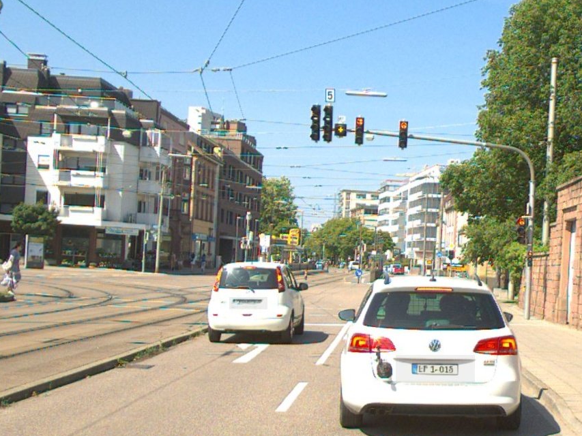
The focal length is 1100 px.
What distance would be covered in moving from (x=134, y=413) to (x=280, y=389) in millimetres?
2742

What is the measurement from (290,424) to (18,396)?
3.54m

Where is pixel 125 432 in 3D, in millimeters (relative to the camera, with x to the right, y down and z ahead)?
(-1530, 1913, 10462)

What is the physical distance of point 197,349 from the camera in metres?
20.7

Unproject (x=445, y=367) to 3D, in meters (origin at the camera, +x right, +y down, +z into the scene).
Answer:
(1.36, 1.25, 9.58)

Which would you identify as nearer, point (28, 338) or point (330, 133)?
point (28, 338)

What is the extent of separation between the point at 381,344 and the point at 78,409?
13.6ft

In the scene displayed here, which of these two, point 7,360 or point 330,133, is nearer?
point 7,360

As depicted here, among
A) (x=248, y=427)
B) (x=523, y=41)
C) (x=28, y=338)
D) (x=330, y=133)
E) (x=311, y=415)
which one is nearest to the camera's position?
(x=248, y=427)

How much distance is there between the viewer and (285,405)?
494 inches

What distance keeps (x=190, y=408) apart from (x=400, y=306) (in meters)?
3.49

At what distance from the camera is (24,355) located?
1726 cm

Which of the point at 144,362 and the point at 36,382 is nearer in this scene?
the point at 36,382

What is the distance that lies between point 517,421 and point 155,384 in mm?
6174

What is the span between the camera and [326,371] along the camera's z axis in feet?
55.1

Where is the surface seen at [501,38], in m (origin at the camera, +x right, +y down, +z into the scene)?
(9.76, -7.97, 50.81)

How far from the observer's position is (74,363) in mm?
16394

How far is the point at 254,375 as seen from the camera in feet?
52.7

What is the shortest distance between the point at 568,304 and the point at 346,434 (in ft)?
74.1

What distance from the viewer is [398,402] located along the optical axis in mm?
9462

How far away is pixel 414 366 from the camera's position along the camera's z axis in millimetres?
9602

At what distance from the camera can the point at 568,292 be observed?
31.6 m

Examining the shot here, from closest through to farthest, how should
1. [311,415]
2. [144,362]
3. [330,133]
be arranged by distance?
1. [311,415]
2. [144,362]
3. [330,133]
